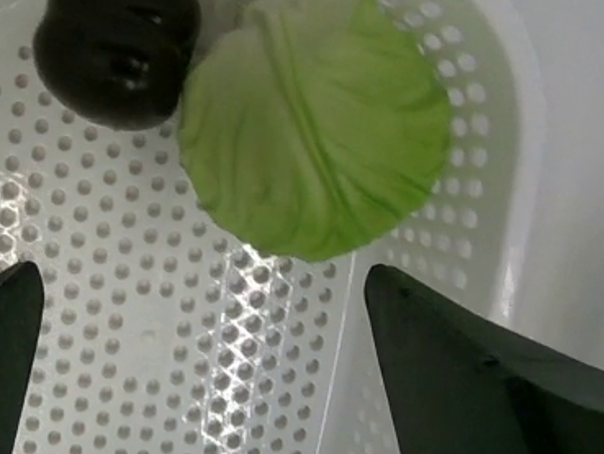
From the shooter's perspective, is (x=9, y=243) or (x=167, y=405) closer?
(x=9, y=243)

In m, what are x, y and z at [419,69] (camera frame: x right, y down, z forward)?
(0.040, -0.054, 0.222)

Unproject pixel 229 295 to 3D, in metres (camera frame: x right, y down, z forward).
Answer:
(-0.034, 0.032, 0.296)

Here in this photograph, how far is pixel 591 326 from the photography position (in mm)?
349

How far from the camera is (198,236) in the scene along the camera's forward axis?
0.288 metres

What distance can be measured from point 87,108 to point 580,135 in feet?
0.776

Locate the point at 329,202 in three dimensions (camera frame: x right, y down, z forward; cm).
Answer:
(0.9, -0.8, 21.7)

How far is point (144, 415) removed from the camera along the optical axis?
297mm

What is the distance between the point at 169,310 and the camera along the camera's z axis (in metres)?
0.291

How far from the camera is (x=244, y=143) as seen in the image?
212 mm

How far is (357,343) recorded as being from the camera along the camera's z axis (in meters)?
0.312

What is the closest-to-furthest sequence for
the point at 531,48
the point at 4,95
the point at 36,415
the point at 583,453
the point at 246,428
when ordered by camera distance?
the point at 583,453
the point at 531,48
the point at 4,95
the point at 36,415
the point at 246,428

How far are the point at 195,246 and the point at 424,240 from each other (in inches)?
3.93

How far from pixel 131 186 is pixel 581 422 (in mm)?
234

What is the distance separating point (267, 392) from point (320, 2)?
0.183 metres

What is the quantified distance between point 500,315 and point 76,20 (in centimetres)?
18.0

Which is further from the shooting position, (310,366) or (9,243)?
(310,366)

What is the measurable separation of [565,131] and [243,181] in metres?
0.186

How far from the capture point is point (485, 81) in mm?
234

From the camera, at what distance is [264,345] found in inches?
12.00

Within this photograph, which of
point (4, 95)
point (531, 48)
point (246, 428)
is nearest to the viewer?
point (531, 48)

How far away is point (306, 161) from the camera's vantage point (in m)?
0.210

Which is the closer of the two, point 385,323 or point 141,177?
point 385,323
